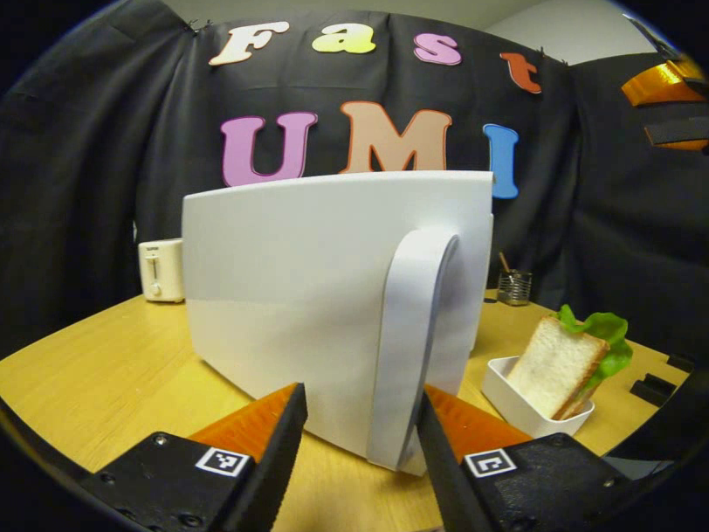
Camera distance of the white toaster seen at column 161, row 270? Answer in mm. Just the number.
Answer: 551
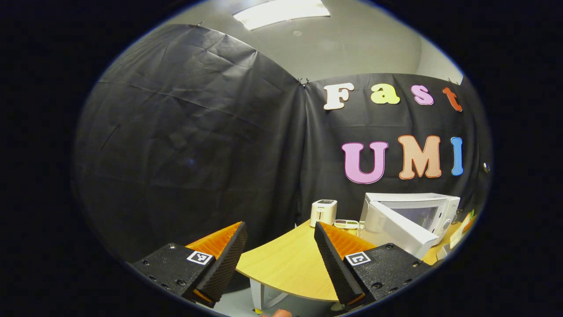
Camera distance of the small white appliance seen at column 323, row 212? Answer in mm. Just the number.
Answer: 662
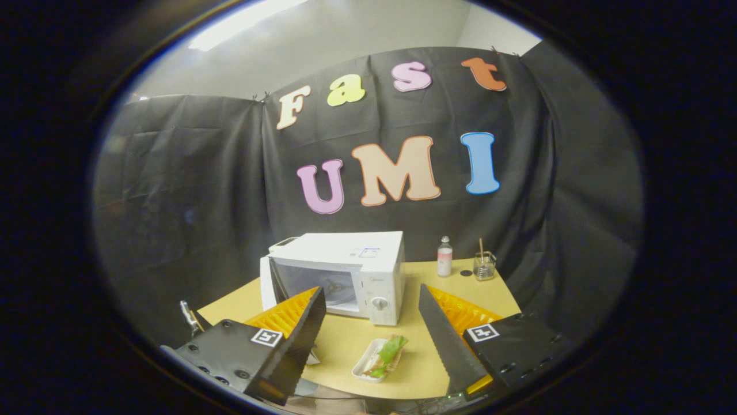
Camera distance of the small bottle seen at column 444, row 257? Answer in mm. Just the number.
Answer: 684
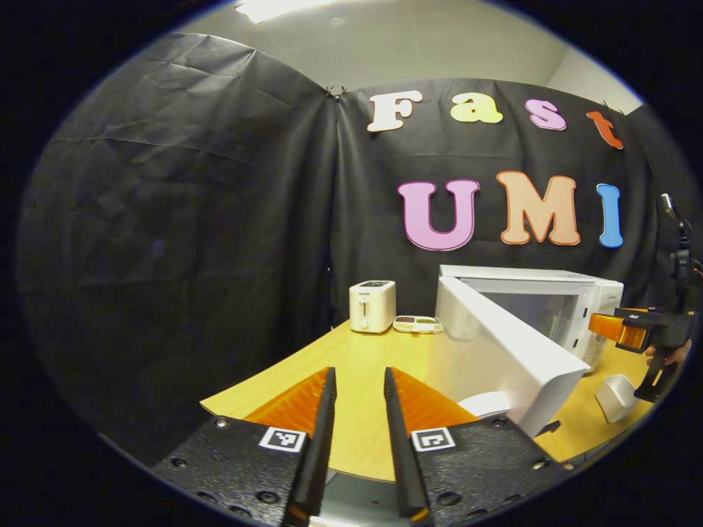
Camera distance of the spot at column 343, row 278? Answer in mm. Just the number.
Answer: 978
